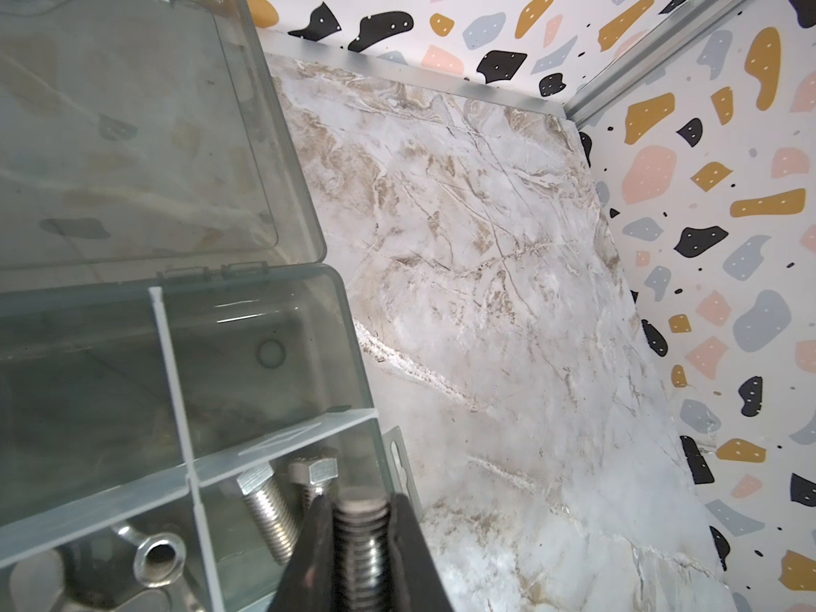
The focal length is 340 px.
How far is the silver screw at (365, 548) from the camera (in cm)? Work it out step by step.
True size ≈ 1.2 cm
Edges: (334, 549), (388, 548)
Size in pixels = √((388 − 334)² + (549 − 548)²) = 54 px
Distance from the camera = focal length × true size / size in pixels = 340 × 1.2 / 54 = 7.6 cm
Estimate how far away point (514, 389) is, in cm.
26.7
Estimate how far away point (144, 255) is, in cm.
16.5
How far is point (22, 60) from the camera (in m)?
0.16
